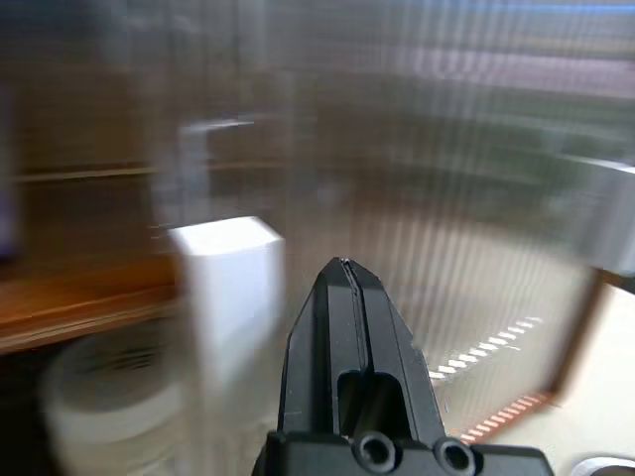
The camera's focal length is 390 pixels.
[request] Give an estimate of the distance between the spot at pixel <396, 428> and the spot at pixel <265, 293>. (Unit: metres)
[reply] 0.039 metres.
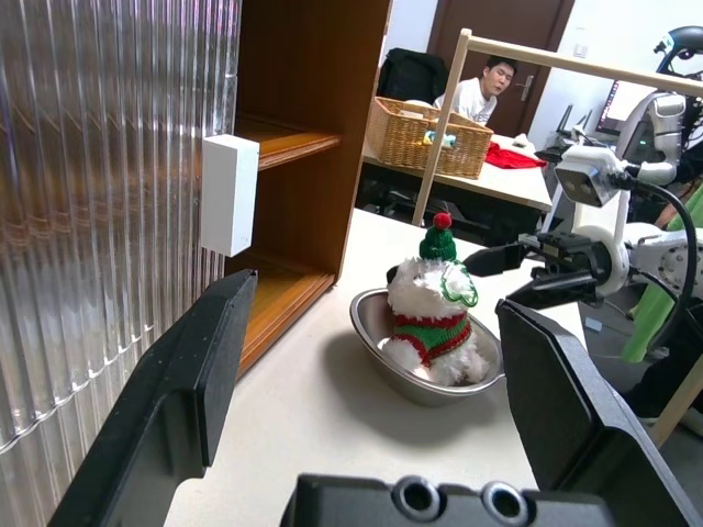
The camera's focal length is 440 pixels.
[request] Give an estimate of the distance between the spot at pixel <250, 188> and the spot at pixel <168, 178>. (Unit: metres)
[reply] 0.040 metres.
